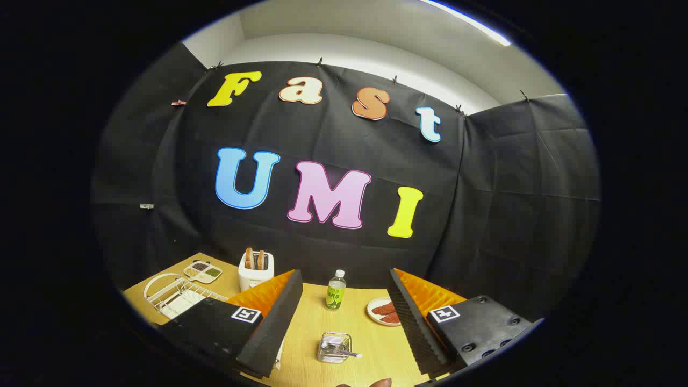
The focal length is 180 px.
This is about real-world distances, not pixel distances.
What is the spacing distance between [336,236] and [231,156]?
2.200 ft

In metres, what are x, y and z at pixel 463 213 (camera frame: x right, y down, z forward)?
(0.717, 0.090, 0.937)

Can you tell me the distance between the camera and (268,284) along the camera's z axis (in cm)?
10.7

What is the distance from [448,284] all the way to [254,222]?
1.153 m

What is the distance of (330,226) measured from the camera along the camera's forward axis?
80.0cm

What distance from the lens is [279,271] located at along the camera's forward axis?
0.752 m

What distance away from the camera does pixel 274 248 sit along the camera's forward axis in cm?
74.3

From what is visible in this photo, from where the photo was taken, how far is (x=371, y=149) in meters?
0.829

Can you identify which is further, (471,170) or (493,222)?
(471,170)

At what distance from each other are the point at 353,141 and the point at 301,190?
0.364 meters

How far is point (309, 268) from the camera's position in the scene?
2.572ft

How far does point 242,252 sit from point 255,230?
0.159 metres

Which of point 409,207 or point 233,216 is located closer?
point 233,216

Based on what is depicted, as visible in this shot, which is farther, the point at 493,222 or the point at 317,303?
the point at 493,222

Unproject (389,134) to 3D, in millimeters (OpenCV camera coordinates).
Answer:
(215, -402, 851)

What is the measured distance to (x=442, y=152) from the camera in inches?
36.96

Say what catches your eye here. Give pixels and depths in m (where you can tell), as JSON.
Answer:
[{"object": "small bottle", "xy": [336, 290], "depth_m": 0.515}, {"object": "white toaster", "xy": [255, 274], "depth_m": 0.446}, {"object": "white wire dish rack", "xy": [172, 296]}, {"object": "small wire basket", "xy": [333, 346]}, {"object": "wooden table", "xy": [312, 322], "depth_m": 0.440}]

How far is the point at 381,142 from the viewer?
841 mm
